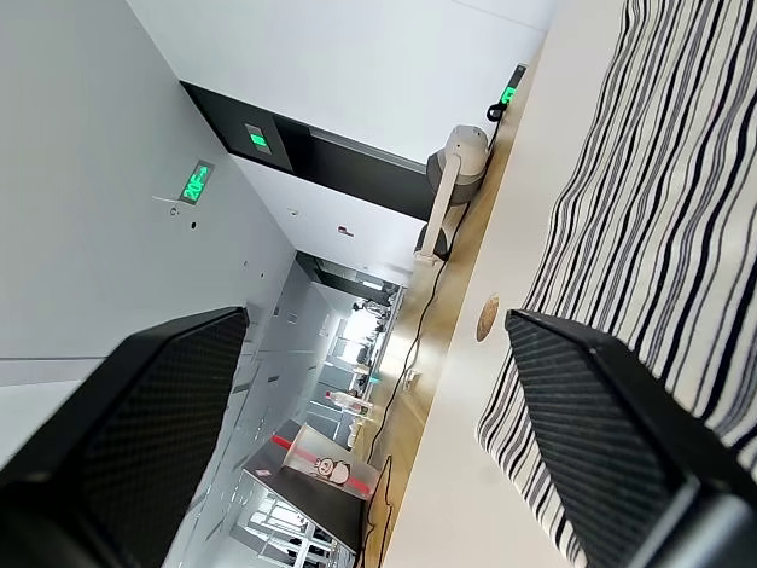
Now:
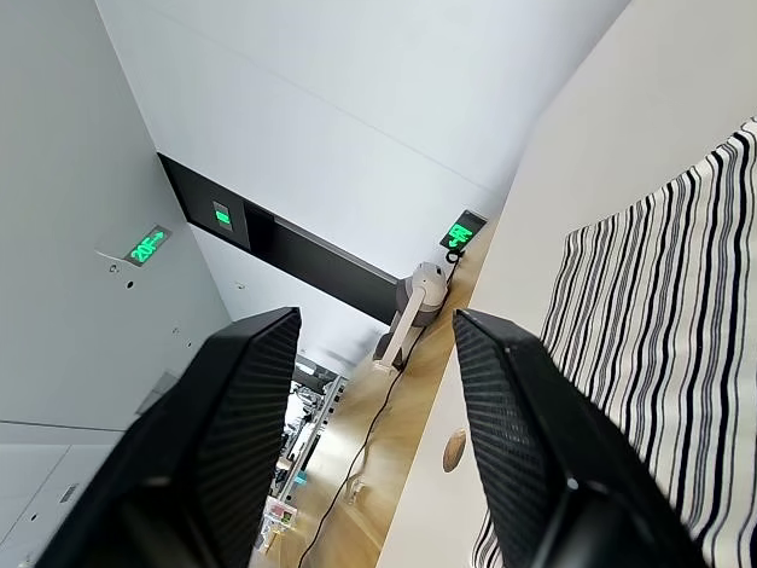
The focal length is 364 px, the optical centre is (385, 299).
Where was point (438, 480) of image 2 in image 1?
[471, 352]
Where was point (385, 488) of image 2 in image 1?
[430, 373]
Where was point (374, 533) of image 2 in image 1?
[421, 414]
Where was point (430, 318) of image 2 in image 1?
[470, 192]
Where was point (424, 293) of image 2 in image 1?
[459, 160]
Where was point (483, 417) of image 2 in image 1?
on the gripper
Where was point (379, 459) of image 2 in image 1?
[427, 348]
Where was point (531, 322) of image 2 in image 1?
[576, 139]
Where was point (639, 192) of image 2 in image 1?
out of view
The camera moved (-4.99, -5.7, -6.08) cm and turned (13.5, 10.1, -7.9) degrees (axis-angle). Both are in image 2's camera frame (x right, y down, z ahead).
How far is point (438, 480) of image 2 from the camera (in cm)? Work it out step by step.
In image 1: (471, 352)
Lens distortion: small
With the camera's turn undone = (471, 352) rotated by (-13.5, -10.1, 7.9) degrees = (394, 450)
Disparity in x = 394 − 438 = -44 px
Pixels from centre = 394 − 385 = 9 px
Depth = (focal length × move right − pixels from centre × move ahead) / disparity = (364 × (-4.99) − 9 × (-6.08)) / (-44) = (-1816.36 − (-54.72)) / (-44) = -1761.64 / (-44) = 40.0 cm
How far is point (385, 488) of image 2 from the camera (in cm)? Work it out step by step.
In image 1: (430, 373)
Lens distortion: small
With the camera's turn undone = (430, 373) rotated by (-13.5, -10.1, 7.9) degrees = (349, 470)
Disparity in x = 349 − 385 = -36 px
Pixels from centre = 349 − 385 = -36 px
Depth = (focal length × move right − pixels from centre × move ahead) / disparity = (364 × (-4.99) − (-36) × (-6.08)) / (-36) = (-1816.36 − 218.88) / (-36) = -2035.24 / (-36) = 56.5 cm
